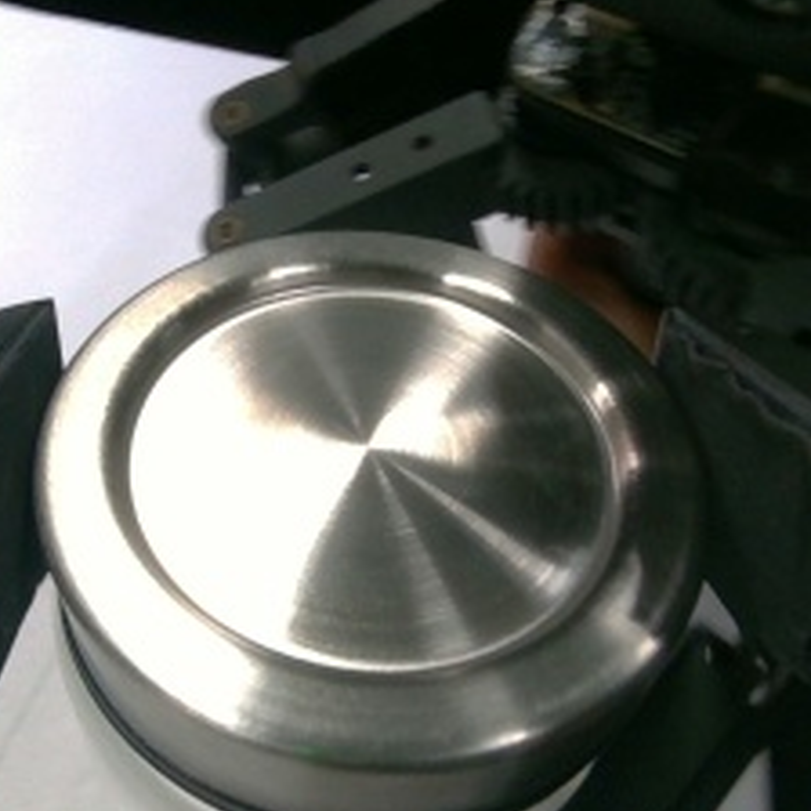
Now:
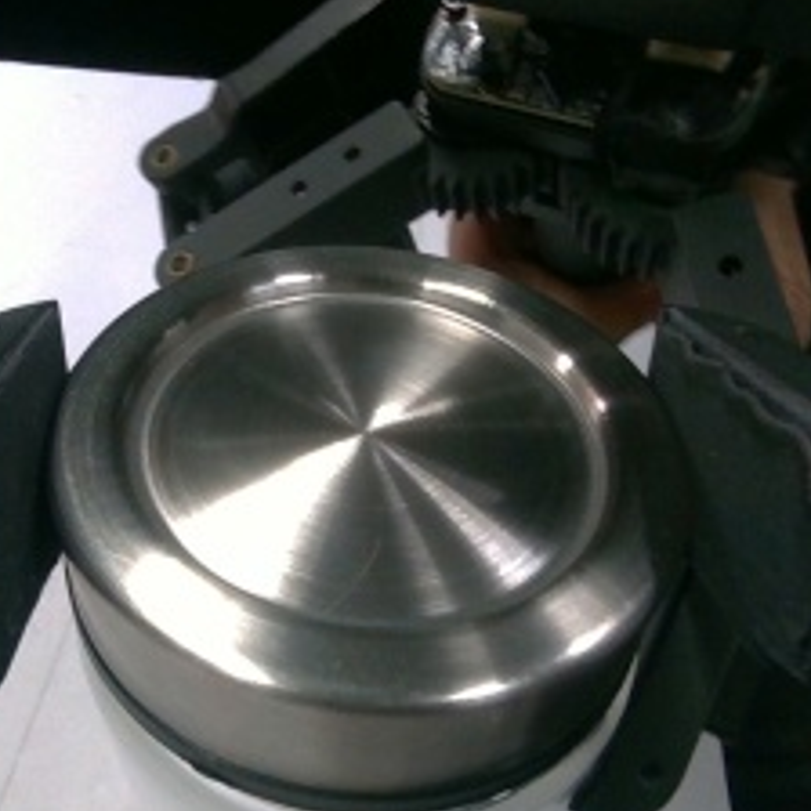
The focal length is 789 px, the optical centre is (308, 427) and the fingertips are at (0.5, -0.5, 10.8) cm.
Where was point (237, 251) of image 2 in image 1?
[284, 228]
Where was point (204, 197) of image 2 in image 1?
[268, 162]
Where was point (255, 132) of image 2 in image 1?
[330, 101]
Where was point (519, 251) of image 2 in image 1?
[605, 269]
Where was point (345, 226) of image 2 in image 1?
[403, 220]
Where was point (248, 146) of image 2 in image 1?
[321, 115]
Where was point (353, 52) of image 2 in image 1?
[445, 29]
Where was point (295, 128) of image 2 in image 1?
[374, 103]
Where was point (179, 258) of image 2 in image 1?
[226, 225]
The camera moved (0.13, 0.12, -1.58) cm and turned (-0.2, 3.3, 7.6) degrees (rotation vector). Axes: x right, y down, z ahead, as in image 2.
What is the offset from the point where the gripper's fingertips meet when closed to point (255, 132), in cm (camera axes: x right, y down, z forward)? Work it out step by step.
Match in image 1: (330, 101)
Lens distortion: small
Corrected for the turn = (330, 101) rotated by (0.2, -3.3, -7.6) degrees = (241, 100)
Parallax in y = 100 - 132 = -32 px
Pixels from centre = 100 - 427 = -327 px
Depth = (focal length * move down - pixels from centre * move ahead) / parallax = (789 * 0.12 - (-327) * (-1.58)) / (-32) = (94.68 - 516.66) / (-32) = -421.98 / (-32) = 13.2 cm
Right of the camera = (x - centre x) * depth / focal length = (255 - 308) * 13.2 / 789 = -0.9 cm
Down from the camera = (y - centre y) * depth / focal length = (132 - 427) * 13.2 / 789 = -4.9 cm
Offset = (right, down, depth) - fingertips = (-0.9, -4.9, 13.2) - (0.5, -0.5, 10.8) = (-1.4, -4.4, 2.4) cm
If I closed now, would that point be between the fingertips? no
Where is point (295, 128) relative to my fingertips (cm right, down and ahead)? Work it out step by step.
Match in image 1: (374, 103)
Lens distortion: small
Corrected for the turn = (374, 103) rotated by (0.2, -3.3, -7.6) degrees = (285, 97)
Parallax in y = 97 - 128 = -31 px
Pixels from centre = 97 - 427 = -330 px
Depth = (focal length * move down - pixels from centre * move ahead) / parallax = (789 * 0.12 - (-330) * (-1.58)) / (-31) = (94.68 - 521.4) / (-31) = -426.72 / (-31) = 13.8 cm
Right of the camera = (x - centre x) * depth / focal length = (295 - 308) * 13.8 / 789 = -0.2 cm
Down from the camera = (y - centre y) * depth / focal length = (128 - 427) * 13.8 / 789 = -5.2 cm
Offset = (right, down, depth) - fingertips = (-0.2, -5.2, 13.8) - (0.5, -0.5, 10.8) = (-0.7, -4.7, 3.0) cm
If I closed now, would that point be between the fingertips? no
